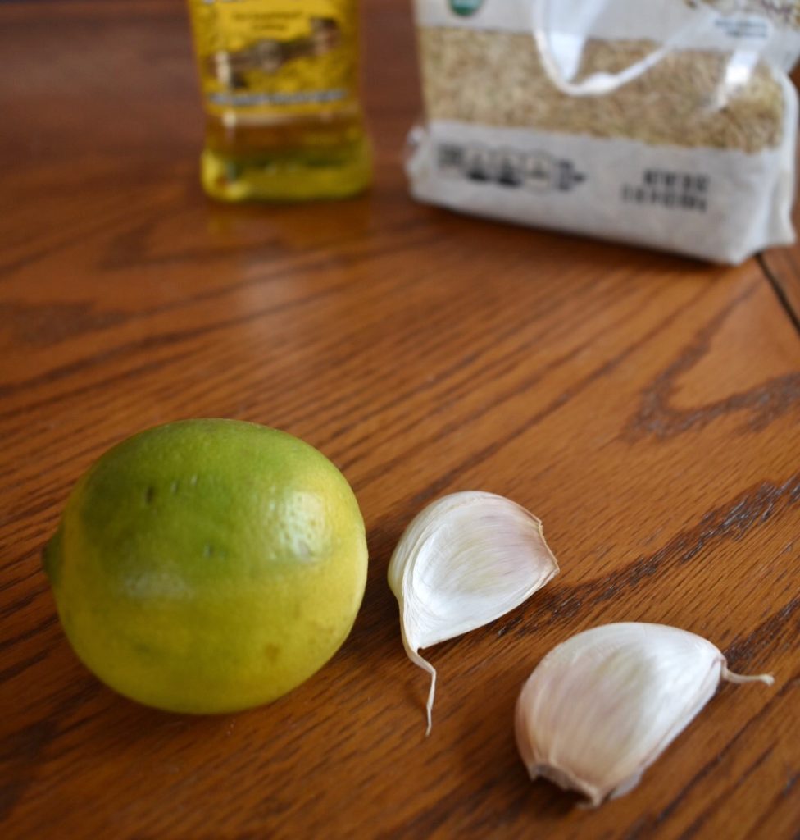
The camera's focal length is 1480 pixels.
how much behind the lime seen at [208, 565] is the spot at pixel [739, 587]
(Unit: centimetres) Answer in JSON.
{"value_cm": 4.6}

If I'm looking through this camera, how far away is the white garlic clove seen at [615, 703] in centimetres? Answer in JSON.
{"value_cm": 23.3}

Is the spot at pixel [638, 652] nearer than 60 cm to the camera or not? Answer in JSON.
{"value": true}

